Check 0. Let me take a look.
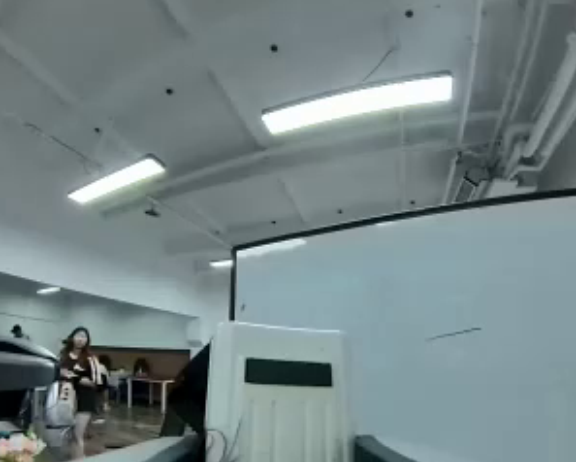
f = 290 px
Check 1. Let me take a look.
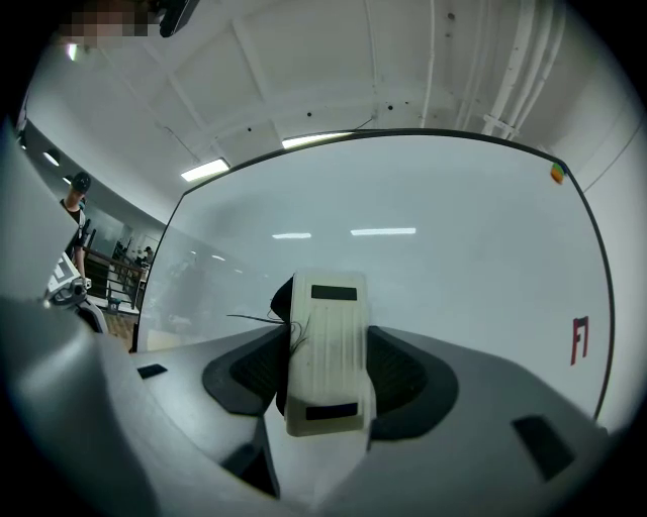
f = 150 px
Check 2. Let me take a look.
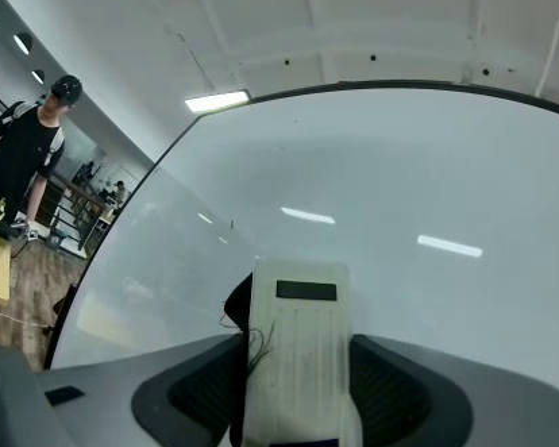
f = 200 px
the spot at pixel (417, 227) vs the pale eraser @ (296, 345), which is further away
spot at pixel (417, 227)
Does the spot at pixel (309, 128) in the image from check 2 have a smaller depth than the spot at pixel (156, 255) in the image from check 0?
yep
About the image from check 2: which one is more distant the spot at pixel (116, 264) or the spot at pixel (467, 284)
spot at pixel (116, 264)
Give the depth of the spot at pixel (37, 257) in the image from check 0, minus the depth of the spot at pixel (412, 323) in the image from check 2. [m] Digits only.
3.45
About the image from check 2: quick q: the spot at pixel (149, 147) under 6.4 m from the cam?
yep
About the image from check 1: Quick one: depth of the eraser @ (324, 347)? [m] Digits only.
0.09
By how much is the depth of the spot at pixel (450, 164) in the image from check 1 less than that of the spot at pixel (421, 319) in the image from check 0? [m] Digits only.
0.51
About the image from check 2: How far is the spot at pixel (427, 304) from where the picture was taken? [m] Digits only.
0.10
